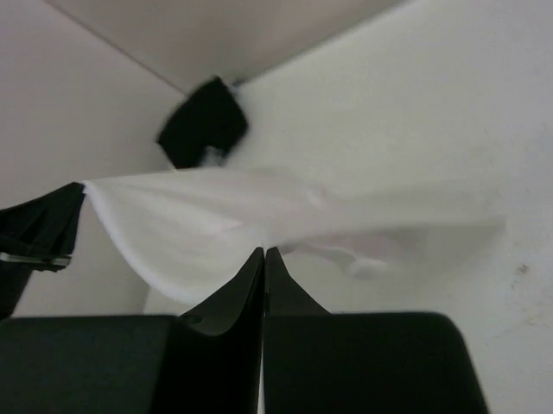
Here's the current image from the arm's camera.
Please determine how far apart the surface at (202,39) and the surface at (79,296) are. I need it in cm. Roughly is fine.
Best guess: 64 centimeters.
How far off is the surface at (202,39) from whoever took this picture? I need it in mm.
756 millimeters from the camera.
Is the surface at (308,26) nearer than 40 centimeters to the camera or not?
no
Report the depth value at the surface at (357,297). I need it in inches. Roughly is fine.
17 inches.
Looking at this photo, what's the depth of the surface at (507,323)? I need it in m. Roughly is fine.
Roughly 0.31 meters from the viewpoint.
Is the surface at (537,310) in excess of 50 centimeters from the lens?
no
